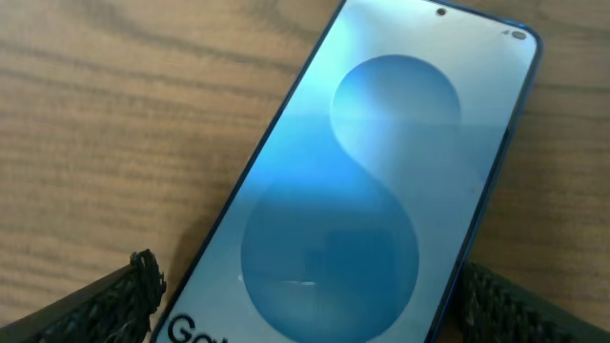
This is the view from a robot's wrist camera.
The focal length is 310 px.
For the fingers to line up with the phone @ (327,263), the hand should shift 7 mm to the right.
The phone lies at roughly 94 mm from the camera.
